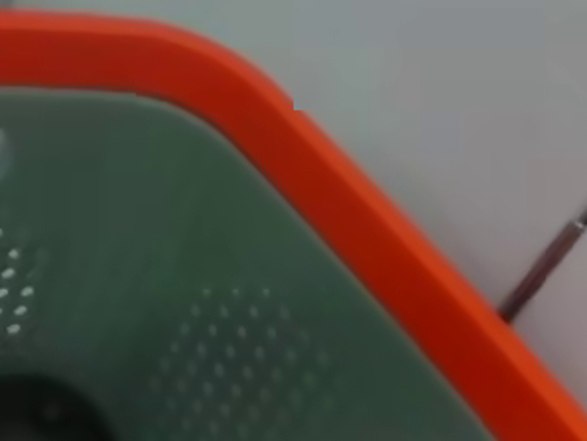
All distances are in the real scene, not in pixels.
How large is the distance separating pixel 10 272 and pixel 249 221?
9.2cm

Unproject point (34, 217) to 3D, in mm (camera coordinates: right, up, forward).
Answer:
(-90, 1, 410)

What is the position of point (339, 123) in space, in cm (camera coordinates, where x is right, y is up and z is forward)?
(1.8, 3.7, 46.0)

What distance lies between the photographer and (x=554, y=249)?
1.242 ft

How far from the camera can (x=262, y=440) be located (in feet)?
1.377

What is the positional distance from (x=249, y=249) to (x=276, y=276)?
1.4 centimetres

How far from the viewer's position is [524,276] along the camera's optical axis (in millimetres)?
388

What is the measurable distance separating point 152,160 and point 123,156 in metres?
0.010

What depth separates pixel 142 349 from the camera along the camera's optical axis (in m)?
0.452

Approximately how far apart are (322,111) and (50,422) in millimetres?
158

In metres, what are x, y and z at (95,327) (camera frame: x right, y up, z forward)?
(-0.076, -0.041, 0.455)

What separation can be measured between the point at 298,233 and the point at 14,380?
0.130m

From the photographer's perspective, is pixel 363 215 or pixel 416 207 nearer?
pixel 363 215

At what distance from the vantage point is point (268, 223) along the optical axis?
0.396 meters

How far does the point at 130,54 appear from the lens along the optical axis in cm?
38.2

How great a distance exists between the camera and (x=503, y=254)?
0.395 metres

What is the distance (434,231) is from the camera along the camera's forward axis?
0.419m

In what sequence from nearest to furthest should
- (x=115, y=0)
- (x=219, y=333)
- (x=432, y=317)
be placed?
(x=432, y=317) < (x=219, y=333) < (x=115, y=0)

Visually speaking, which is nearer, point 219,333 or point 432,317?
point 432,317

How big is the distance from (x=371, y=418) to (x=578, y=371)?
2.53 inches

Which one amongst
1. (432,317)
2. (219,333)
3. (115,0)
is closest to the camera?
(432,317)

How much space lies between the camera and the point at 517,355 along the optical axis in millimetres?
348

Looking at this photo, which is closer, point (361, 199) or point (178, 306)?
point (361, 199)
